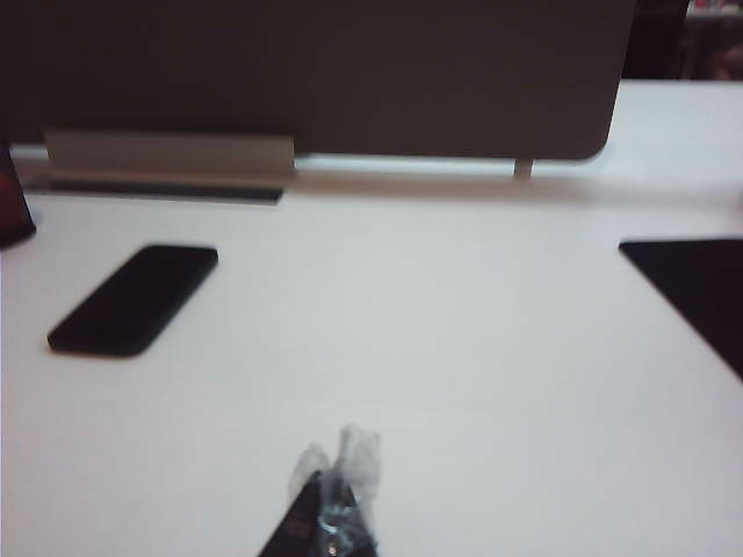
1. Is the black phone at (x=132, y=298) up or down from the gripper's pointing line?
Go down.
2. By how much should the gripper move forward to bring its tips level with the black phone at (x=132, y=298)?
31.1 centimetres in the pointing direction.
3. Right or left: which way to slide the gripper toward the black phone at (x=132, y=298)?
That's left.
